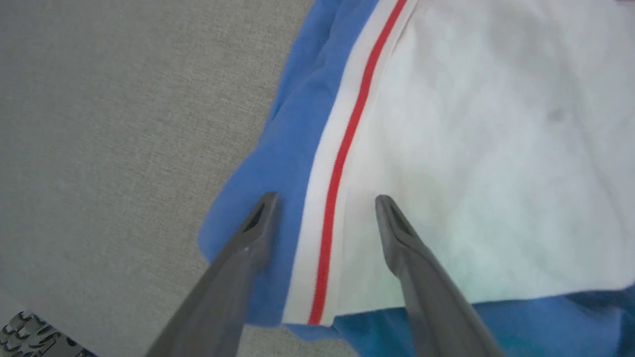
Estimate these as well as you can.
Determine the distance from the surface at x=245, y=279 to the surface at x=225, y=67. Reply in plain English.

The distance from the surface at x=245, y=279 to the surface at x=225, y=67 is 4.7 in.

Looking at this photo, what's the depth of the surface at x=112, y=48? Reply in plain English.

The distance from the camera to the surface at x=112, y=48 comes out to 5.9 in.

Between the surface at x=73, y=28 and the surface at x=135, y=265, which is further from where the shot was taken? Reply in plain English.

Between the surface at x=73, y=28 and the surface at x=135, y=265, the one that lies farther from the camera is the surface at x=73, y=28.

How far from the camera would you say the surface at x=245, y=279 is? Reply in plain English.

From the lens, the surface at x=245, y=279 is about 2.8 in away.

